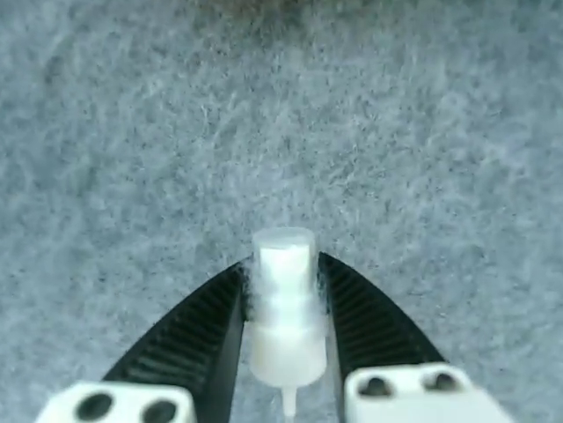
point 107,277 distance from viewpoint ... 0.155 meters
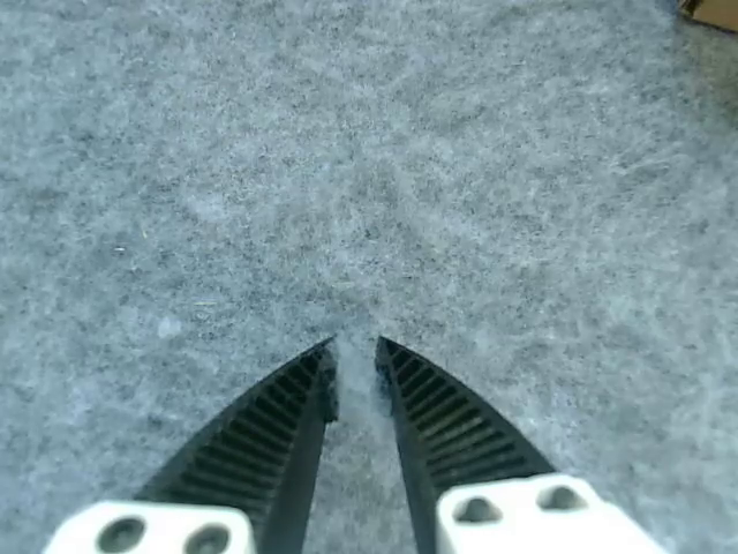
point 361,313 distance from viewpoint ... 0.137 meters
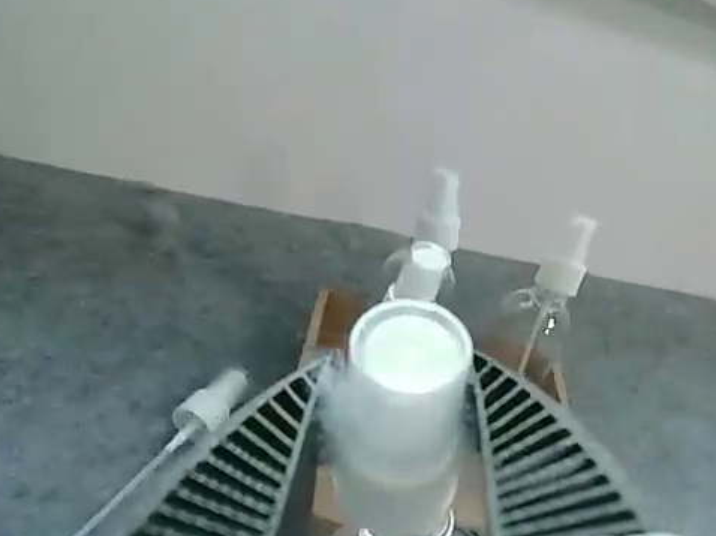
point 334,74 distance from viewpoint ... 0.460 meters
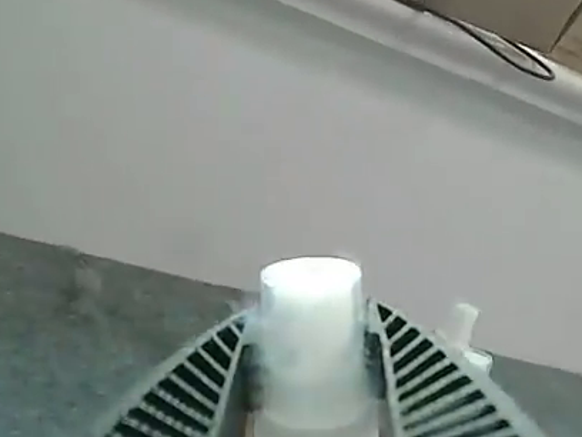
point 552,413 distance from viewpoint ... 0.563 meters
